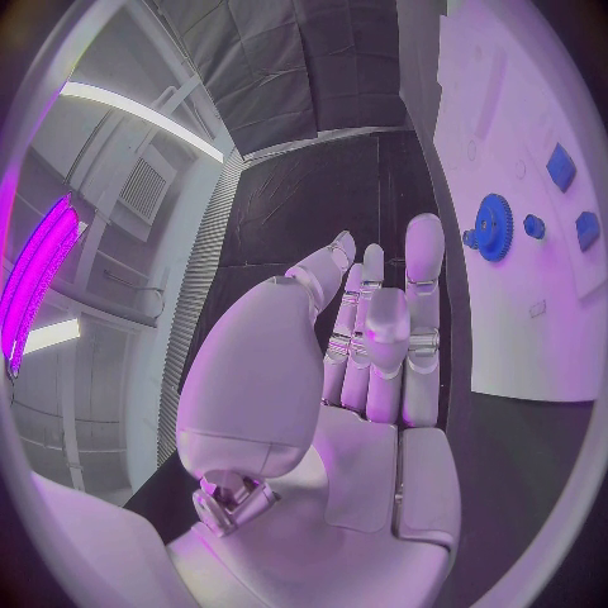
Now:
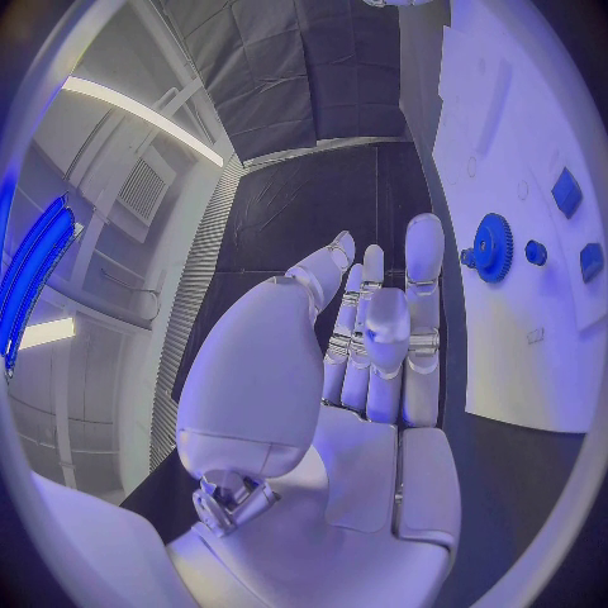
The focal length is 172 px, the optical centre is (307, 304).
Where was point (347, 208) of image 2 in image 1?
[349, 198]
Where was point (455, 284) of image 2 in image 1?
[458, 265]
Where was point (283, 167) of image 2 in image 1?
[284, 160]
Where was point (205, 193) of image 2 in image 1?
[207, 189]
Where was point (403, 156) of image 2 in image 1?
[404, 145]
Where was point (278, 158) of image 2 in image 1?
[278, 151]
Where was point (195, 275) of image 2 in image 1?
[199, 271]
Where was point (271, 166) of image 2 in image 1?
[272, 159]
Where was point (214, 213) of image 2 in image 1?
[216, 209]
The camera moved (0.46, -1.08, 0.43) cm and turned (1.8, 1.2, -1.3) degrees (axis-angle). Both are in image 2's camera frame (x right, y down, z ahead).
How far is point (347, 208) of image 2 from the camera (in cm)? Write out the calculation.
Same point in image 1: (349, 198)
Lens distortion: too large to triangulate
Depth by eye ≈ 86.6 cm
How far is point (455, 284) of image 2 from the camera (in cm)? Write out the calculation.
Same point in image 1: (458, 265)
Lens distortion: too large to triangulate
Depth by eye ≈ 21.3 cm
